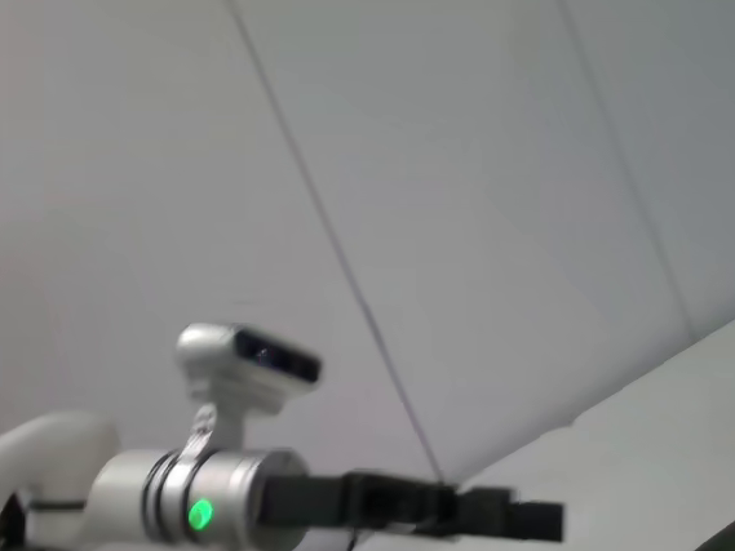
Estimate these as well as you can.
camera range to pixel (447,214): 91.6 centimetres
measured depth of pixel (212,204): 83.6 centimetres
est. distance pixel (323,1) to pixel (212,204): 25.8 centimetres
